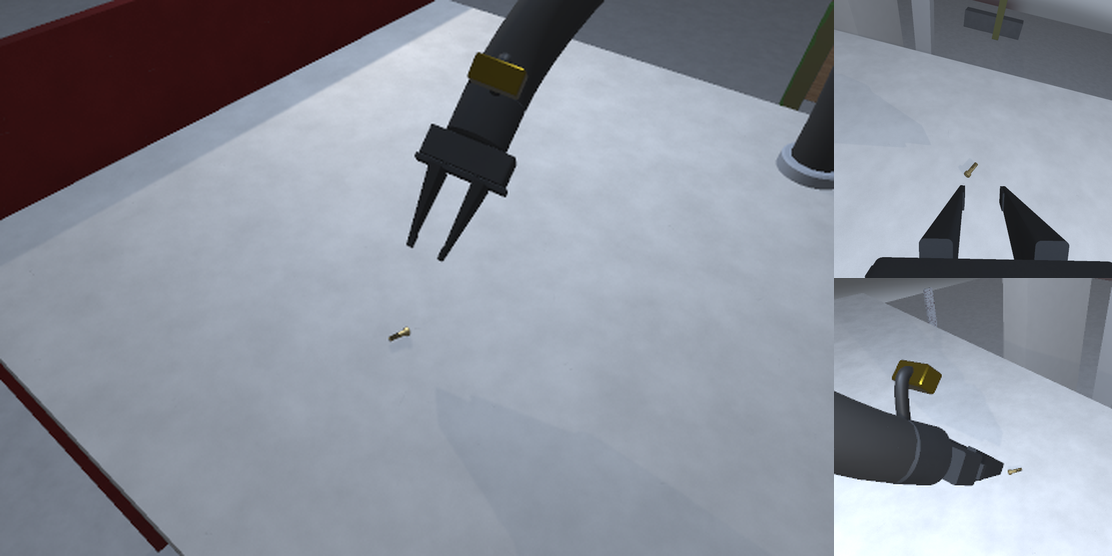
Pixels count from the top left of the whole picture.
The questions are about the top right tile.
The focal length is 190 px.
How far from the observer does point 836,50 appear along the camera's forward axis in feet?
1.285

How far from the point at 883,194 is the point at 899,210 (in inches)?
1.15

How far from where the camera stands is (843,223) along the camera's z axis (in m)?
0.196

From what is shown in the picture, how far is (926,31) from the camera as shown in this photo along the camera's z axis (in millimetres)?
1605

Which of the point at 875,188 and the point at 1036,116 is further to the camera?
the point at 1036,116

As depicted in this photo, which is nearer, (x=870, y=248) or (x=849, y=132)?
(x=870, y=248)

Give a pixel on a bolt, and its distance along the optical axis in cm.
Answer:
(970, 170), 24.9 cm

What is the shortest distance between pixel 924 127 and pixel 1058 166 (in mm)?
214

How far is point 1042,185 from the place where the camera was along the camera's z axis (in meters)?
0.259

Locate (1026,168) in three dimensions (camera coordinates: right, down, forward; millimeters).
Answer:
(78, 43, 272)

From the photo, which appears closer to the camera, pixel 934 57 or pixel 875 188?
pixel 875 188

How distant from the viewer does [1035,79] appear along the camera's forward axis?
89.20 inches

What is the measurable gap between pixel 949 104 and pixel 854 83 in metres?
0.175

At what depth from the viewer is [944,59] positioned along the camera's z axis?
0.431 m

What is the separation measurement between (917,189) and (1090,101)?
399mm

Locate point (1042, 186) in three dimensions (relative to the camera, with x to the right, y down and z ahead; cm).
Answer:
(9.7, 6.5, 25.8)

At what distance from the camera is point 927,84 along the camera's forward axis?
362mm

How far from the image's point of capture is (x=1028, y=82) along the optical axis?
1.377 feet
